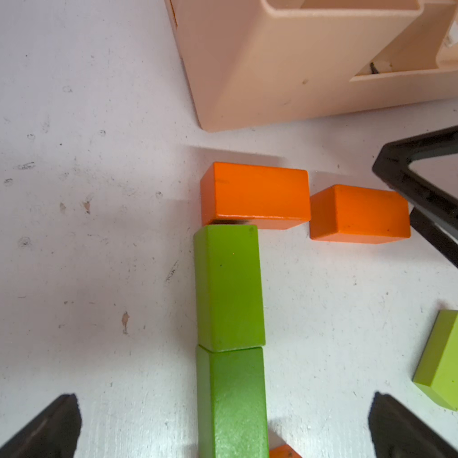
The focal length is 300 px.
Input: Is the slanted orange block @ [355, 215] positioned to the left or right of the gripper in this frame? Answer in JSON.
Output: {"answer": "right"}
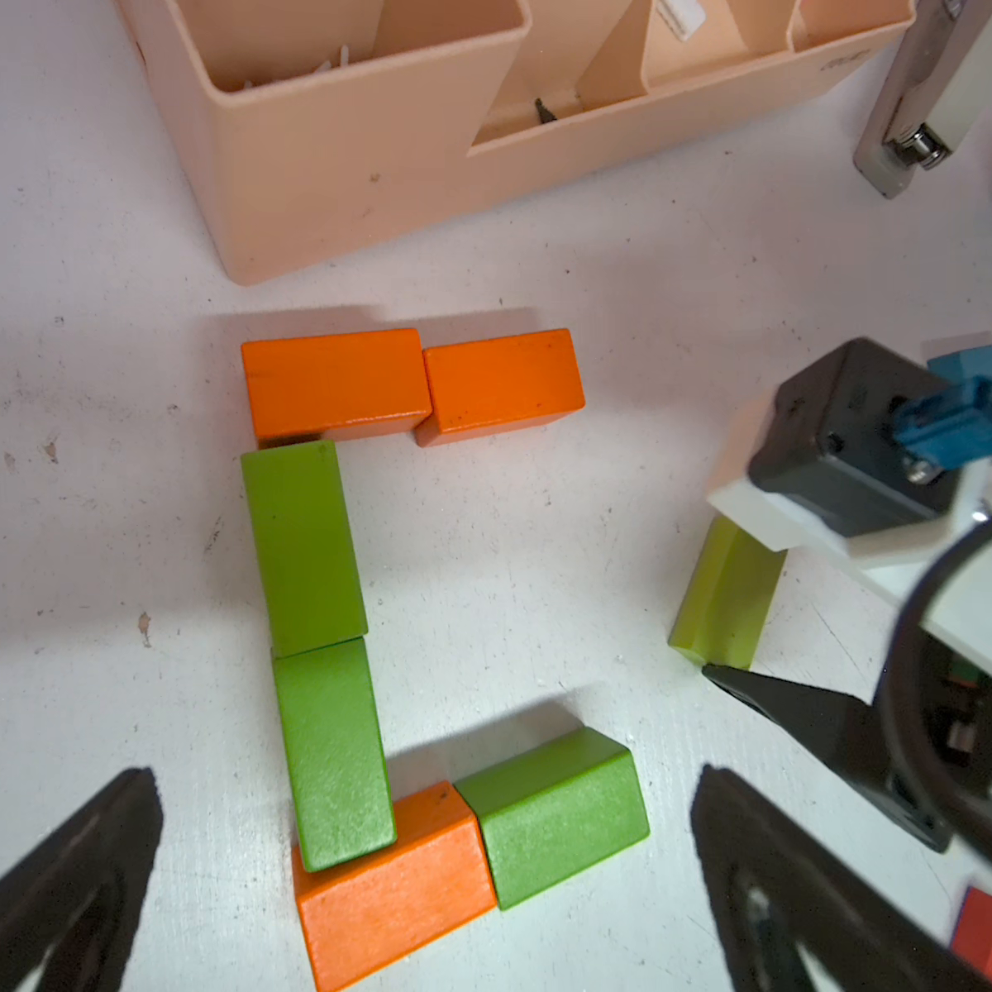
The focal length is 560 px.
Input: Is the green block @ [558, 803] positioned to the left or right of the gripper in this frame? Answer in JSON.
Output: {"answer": "right"}
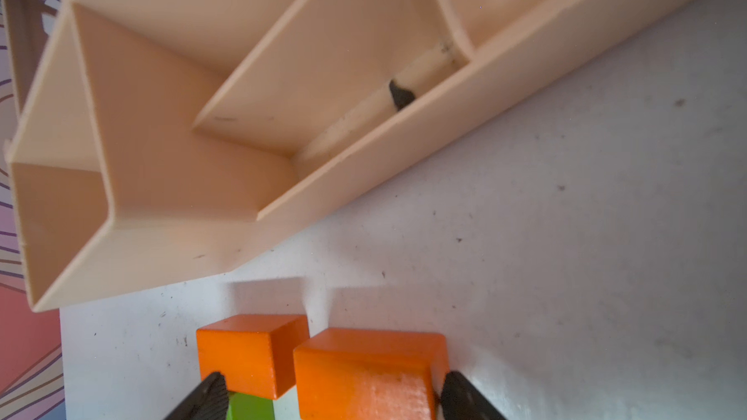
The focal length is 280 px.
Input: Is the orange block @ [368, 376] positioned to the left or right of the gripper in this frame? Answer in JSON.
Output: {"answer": "right"}
